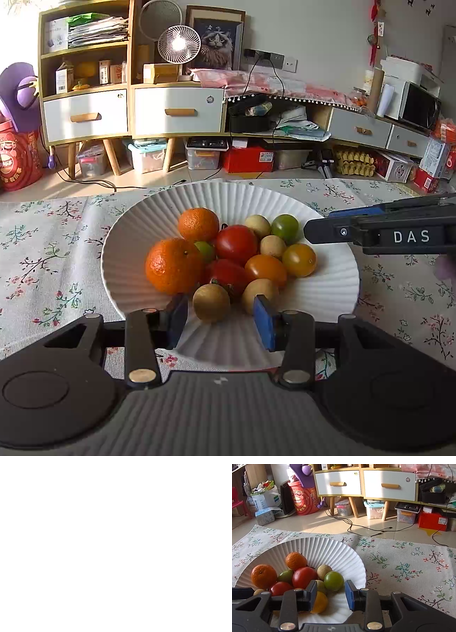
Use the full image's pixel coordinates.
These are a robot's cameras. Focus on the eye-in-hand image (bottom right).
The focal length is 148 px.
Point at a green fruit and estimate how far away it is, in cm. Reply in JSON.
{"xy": [334, 581], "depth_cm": 18.9}
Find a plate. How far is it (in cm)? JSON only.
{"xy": [316, 547], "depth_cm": 27.1}
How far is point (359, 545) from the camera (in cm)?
30.4
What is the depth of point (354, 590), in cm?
10.1
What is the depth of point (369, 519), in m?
1.112
